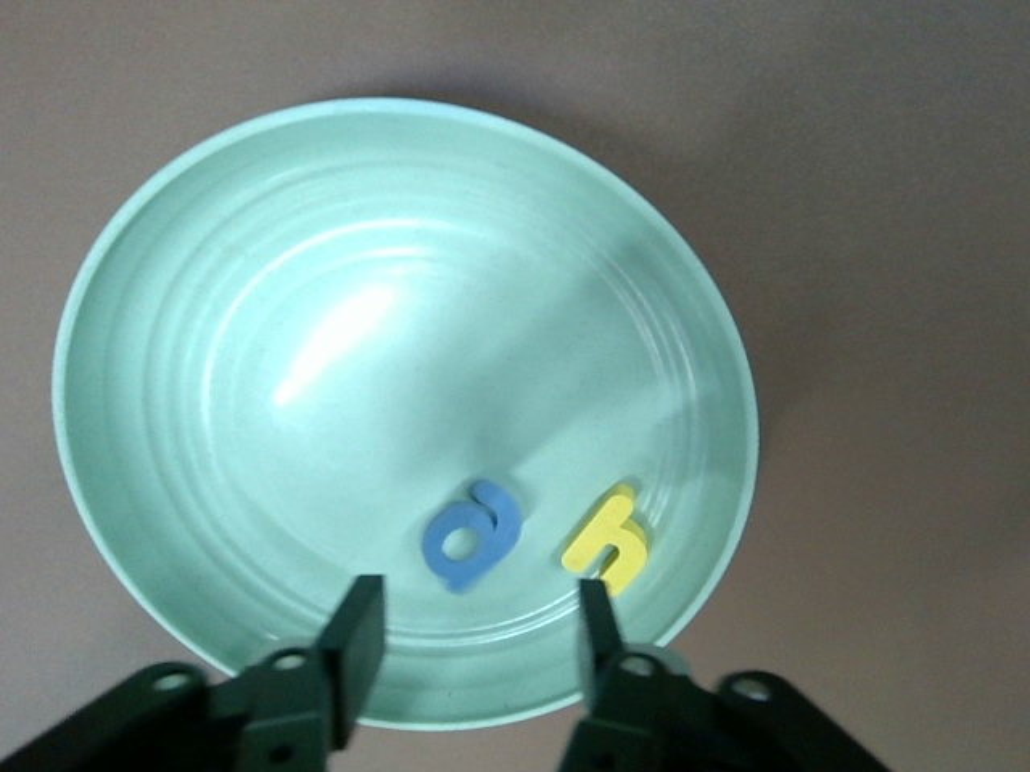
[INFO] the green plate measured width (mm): 193
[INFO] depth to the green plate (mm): 184
